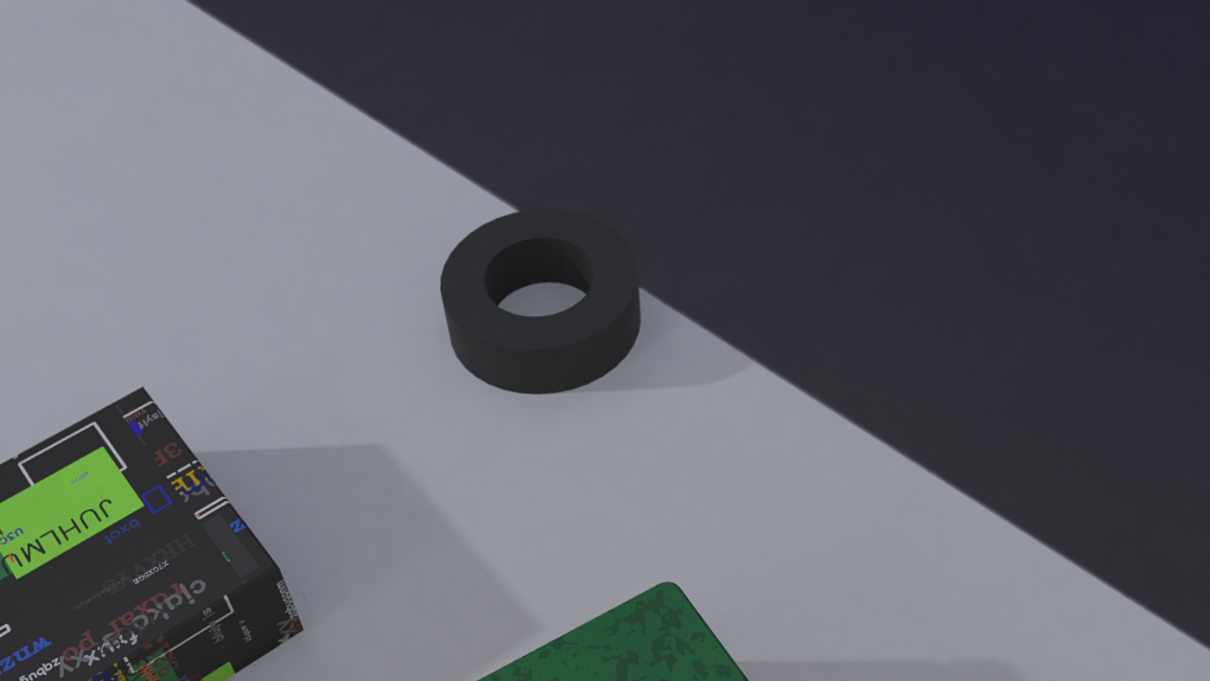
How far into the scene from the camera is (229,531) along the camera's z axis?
36.3 cm

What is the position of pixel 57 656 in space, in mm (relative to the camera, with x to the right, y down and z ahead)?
(-125, 72, 342)

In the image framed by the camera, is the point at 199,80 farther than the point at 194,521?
Yes

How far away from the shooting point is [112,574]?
356 millimetres

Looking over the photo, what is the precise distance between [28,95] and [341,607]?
259 millimetres

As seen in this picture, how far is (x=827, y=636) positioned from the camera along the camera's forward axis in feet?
1.204

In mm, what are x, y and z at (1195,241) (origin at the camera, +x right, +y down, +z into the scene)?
(642, -108, 1625)

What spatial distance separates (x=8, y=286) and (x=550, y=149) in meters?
1.348

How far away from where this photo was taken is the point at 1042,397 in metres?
1.492

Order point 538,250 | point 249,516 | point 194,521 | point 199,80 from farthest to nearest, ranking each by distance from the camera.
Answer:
point 199,80, point 538,250, point 249,516, point 194,521

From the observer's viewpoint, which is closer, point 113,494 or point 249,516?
point 113,494

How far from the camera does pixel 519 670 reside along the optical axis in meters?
0.325

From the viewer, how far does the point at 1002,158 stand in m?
1.735

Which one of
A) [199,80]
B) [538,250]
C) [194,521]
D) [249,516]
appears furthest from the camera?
[199,80]

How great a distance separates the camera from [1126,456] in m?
1.437

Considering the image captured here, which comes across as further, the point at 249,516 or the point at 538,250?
the point at 538,250

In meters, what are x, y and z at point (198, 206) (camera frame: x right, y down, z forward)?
(-0.133, -0.044, 0.489)

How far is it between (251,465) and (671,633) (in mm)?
145

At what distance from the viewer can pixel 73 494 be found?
373 mm

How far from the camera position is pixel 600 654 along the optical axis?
0.326m

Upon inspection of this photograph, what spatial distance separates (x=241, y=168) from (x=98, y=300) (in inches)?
2.71
